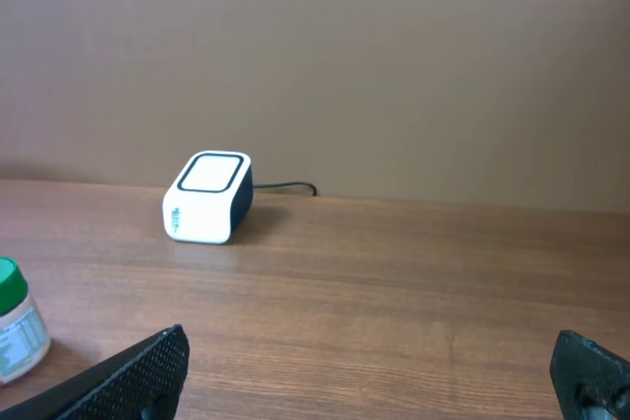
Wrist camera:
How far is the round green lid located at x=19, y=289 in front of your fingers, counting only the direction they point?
15.8 cm

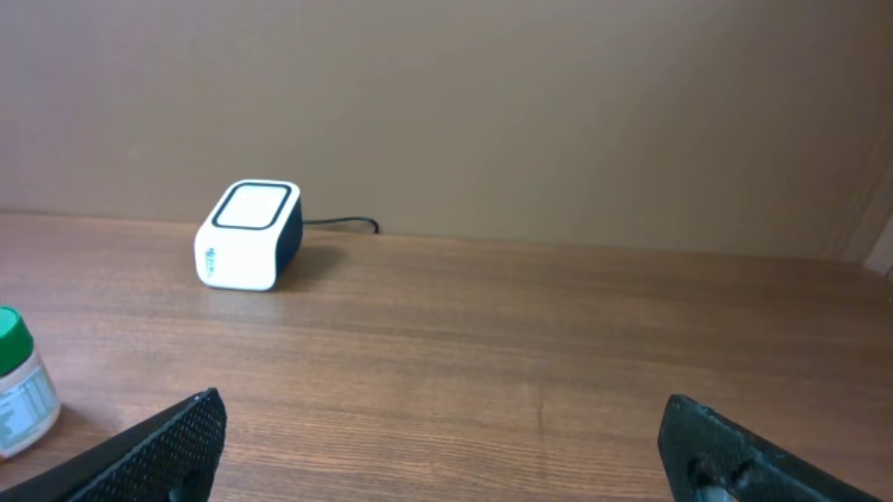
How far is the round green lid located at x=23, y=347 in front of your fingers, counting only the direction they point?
15.7 cm

